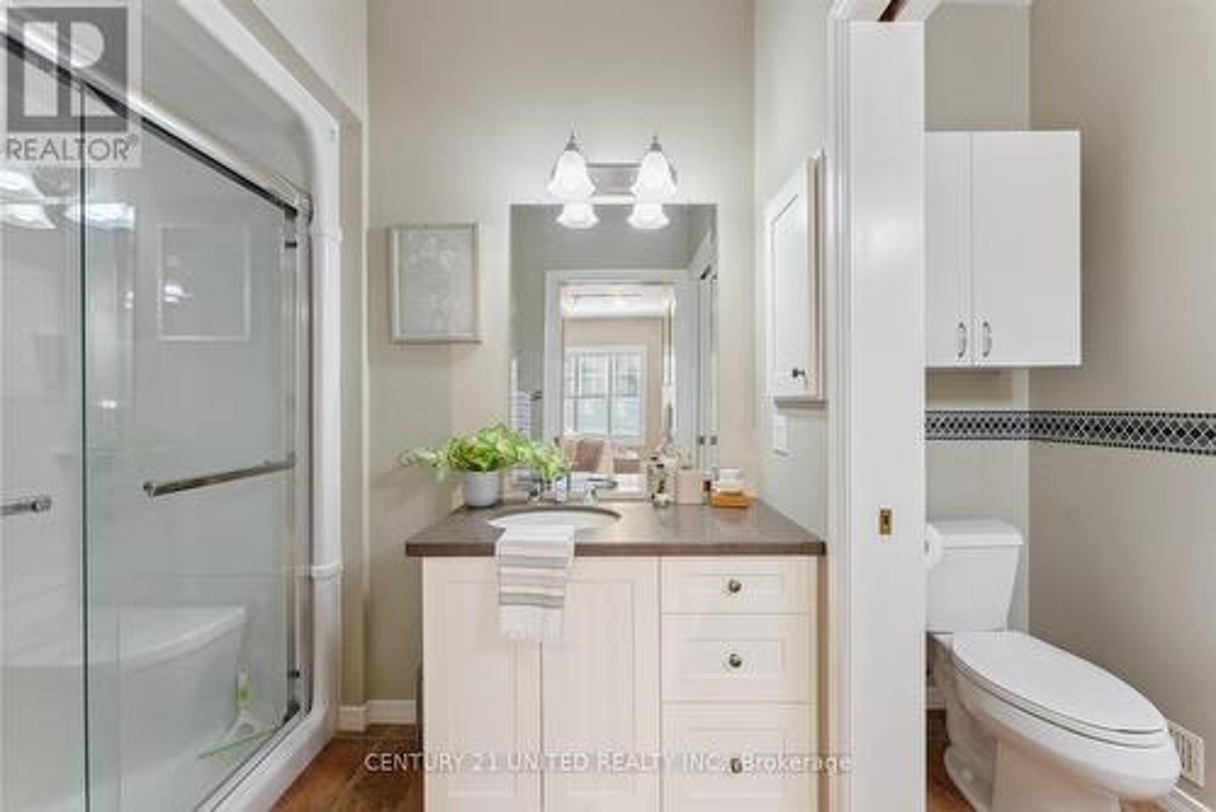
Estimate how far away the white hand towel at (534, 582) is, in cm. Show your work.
Endpoints: (535, 524), (535, 642)
Real span: about 28.2 cm
Span in the image = 642 - 524 = 118 px
Focal length: about 630 px
Distance = focal length * real span / span in the image = 630 * 28.2 / 118 = 150.6 cm
